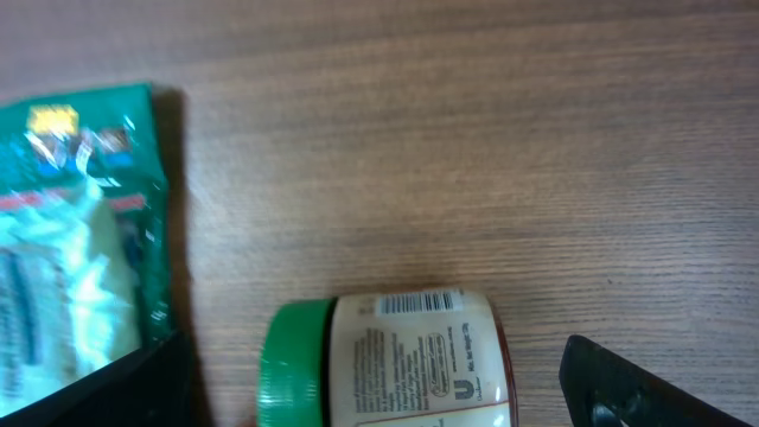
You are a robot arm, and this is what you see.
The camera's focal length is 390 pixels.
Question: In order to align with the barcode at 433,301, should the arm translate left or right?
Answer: right

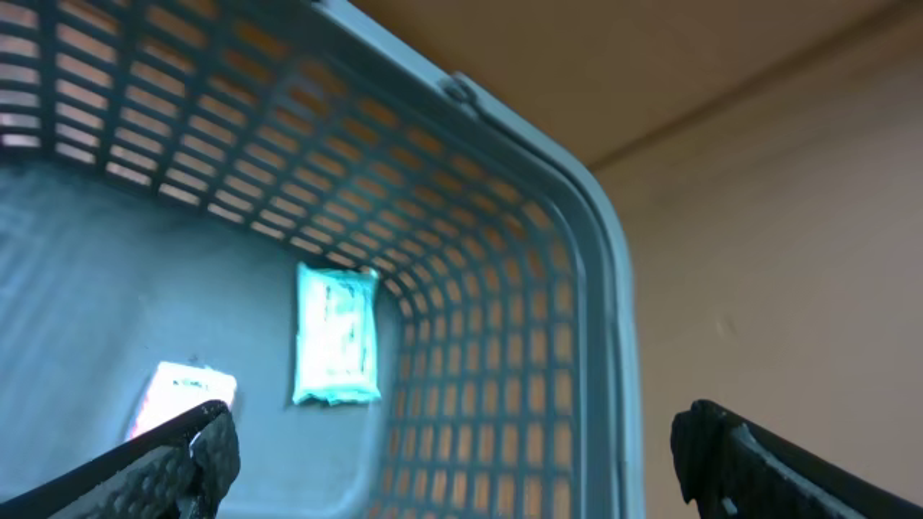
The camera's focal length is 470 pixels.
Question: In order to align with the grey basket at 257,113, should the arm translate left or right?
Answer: left

